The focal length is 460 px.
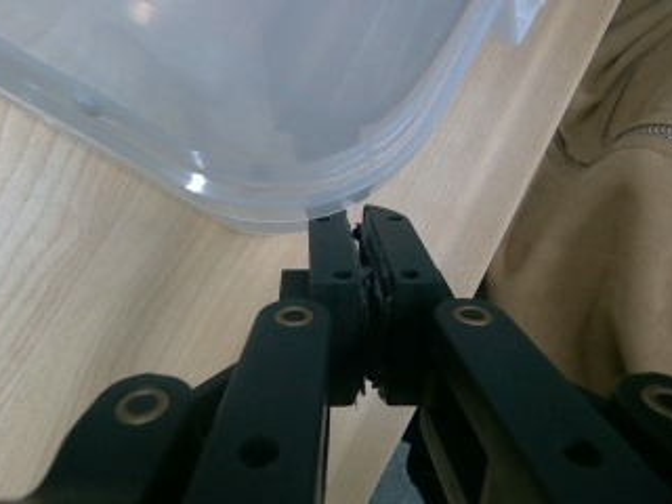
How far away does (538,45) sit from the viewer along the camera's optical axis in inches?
10.06

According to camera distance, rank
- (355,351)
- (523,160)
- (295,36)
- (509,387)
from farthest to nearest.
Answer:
(523,160)
(295,36)
(355,351)
(509,387)

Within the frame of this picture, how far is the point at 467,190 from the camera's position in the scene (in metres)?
0.246

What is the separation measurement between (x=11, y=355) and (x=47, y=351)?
0.049ft

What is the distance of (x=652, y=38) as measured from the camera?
0.296 metres

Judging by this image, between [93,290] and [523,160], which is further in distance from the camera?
[523,160]

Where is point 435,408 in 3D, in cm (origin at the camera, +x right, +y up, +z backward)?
(1.7, -2.7, -7.9)

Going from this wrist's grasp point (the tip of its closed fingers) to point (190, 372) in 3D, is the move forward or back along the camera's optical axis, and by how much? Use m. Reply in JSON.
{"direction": "forward", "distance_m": 0.105}

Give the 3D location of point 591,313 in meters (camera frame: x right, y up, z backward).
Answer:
(0.130, -0.031, -0.235)

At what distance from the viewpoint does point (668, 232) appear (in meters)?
0.218

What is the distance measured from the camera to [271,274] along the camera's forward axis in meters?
0.222

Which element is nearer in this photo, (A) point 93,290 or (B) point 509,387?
(B) point 509,387

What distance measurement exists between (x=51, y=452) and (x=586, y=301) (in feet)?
0.880

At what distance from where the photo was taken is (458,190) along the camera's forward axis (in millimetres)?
245

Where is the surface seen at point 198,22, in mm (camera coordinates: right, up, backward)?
(-66, 111, -217)

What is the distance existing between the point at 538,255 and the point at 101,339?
8.95 inches

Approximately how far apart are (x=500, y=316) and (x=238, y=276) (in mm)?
159

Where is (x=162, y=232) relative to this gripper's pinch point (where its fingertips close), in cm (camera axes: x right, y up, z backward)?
(-8.3, 0.5, -10.4)

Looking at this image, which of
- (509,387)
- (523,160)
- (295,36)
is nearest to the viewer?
(509,387)

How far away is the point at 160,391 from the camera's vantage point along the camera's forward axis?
0.062m

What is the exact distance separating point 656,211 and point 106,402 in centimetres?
24.7

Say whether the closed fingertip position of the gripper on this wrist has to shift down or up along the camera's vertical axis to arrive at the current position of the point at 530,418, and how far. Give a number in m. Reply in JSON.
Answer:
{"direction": "down", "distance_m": 0.025}

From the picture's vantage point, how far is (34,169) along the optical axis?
201 mm

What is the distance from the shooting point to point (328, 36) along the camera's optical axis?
0.229 m

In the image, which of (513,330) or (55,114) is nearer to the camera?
(513,330)

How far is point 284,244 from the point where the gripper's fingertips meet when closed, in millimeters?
119

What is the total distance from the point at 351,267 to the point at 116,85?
17.8cm
